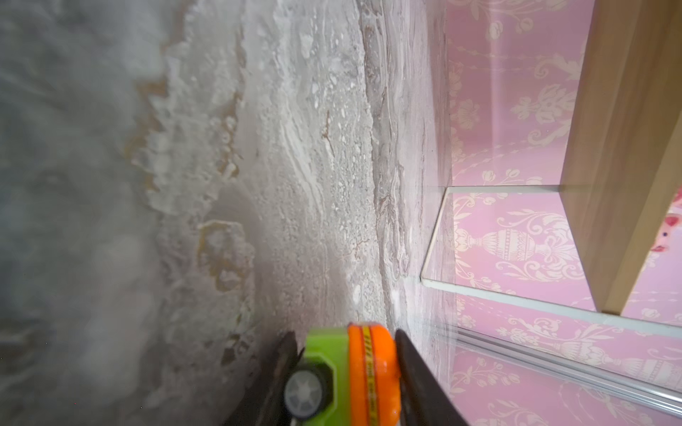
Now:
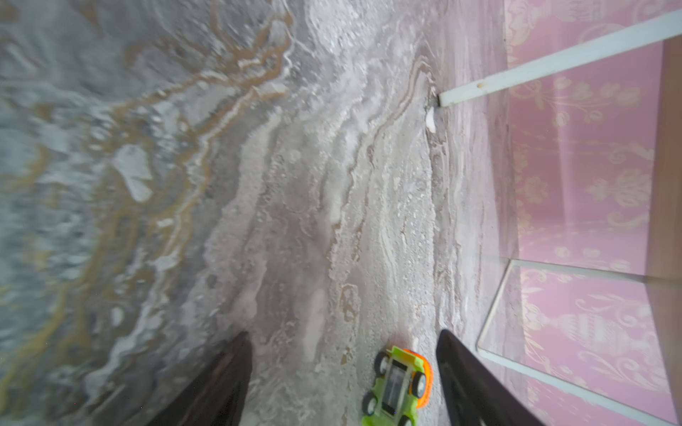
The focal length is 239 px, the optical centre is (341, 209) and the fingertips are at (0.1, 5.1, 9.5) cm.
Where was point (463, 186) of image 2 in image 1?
[404, 91]
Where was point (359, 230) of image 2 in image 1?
[230, 114]
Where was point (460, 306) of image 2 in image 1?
[404, 238]
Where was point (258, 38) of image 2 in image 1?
out of view
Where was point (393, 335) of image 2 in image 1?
[323, 291]
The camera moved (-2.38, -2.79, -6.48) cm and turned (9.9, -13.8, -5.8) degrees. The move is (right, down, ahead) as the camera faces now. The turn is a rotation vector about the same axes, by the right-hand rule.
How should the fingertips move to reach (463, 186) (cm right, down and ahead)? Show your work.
In image 1: (404, 91)
Lens distortion: small, but non-square pixels can throw off triangulation
Depth ≈ 26.6 cm
Right of the camera ≈ 13.6 cm
Down from the camera ≈ -2.4 cm
From the fingertips = (right, down, depth) - fingertips = (13.6, -2.4, 26.6) - (0.1, 5.1, 9.5) = (13.5, -7.5, 17.1) cm
Would the fingertips close on that exact spot? no
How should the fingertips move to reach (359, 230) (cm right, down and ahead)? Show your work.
In image 1: (230, 114)
Lens distortion: small
Without the rotation = (230, 114) rotated by (-9.9, 13.8, 5.8) degrees = (305, 158)
Disparity in y = 158 - 230 = -72 px
Pixels from centre = 158 - 209 = -51 px
Depth = (focal length × move down - pixels from centre × move ahead) / disparity = (239 × (-2.79) - (-51) × (-6.48)) / (-72) = (-666.81 - 330.48) / (-72) = -997.29 / (-72) = 13.9 cm
Right of the camera = (x - centre x) × depth / focal length = (359 - 341) × 13.9 / 239 = 1.0 cm
Down from the camera = (y - centre y) × depth / focal length = (230 - 209) × 13.9 / 239 = 1.2 cm
From the fingertips = (right, down, depth) - fingertips = (1.0, 1.2, 13.9) - (0.1, 5.1, 9.5) = (0.9, -3.9, 4.4) cm
Would the fingertips close on that exact spot? no
